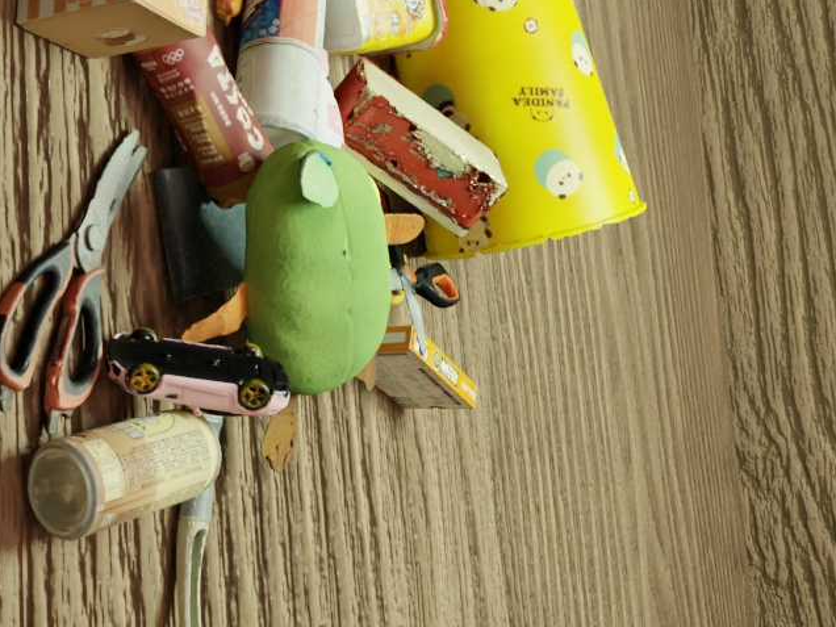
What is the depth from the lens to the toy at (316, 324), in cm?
86.7
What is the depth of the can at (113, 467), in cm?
73.5
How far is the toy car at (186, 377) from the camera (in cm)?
78.0
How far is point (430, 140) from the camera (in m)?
1.033
